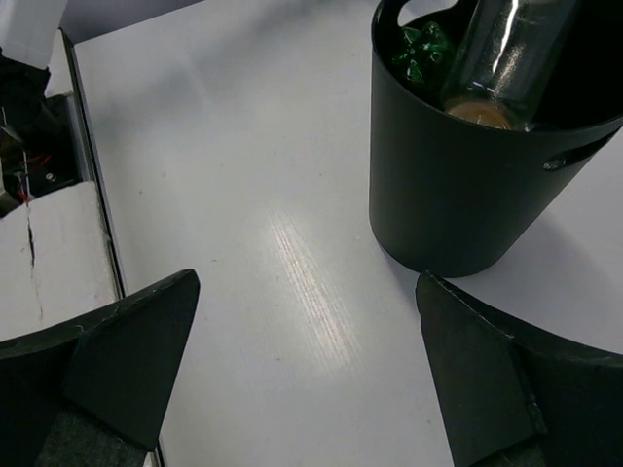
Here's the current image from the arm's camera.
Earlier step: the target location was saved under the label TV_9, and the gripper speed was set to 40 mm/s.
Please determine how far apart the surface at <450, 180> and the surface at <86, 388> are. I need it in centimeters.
Going straight from the surface at <450, 180> to the surface at <86, 388> covers 25.6 centimetres.
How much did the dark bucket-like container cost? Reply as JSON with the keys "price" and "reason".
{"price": null, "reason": "The photo shows no price, so the cost can't be told from it."}
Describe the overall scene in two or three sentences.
A dark bucket-like container with cut-out handles stands on a pale, glossy surface, holding a clear bottle-like object and something shiny and green. Two dark gripper fingers reach in from the lower left and lower right. At the left edge there is a white structure with a dark gap showing some wires.
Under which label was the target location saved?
The target location was saved under the label TV_9.
